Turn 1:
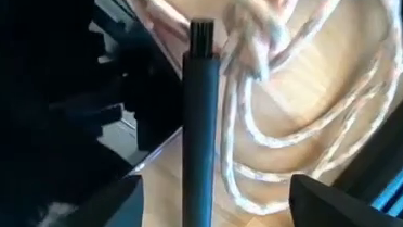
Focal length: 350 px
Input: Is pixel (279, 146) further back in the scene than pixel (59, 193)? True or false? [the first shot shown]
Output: True
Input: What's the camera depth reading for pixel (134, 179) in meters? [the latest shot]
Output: 0.097
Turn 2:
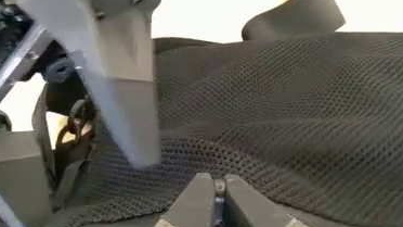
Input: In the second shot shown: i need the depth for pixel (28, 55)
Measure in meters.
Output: 0.167
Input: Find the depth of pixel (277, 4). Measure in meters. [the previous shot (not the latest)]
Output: 0.100
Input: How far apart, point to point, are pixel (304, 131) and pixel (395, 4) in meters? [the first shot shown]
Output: 0.053
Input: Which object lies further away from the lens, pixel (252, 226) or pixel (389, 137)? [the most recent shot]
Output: pixel (389, 137)
